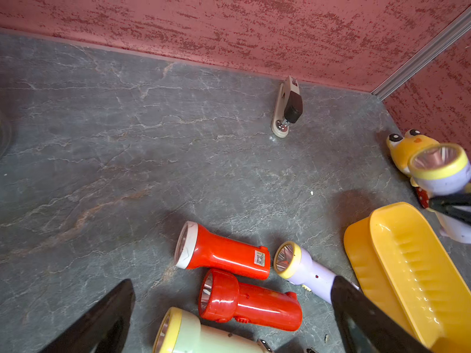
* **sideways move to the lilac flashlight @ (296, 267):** right by 80 millimetres
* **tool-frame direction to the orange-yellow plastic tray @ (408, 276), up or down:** down
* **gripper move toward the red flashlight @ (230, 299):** left by 3 millimetres, down by 112 millimetres, forward by 67 millimetres
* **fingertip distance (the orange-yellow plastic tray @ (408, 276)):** 442 millimetres
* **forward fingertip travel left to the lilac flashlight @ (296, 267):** 110 millimetres
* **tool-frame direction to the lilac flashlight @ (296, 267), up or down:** down
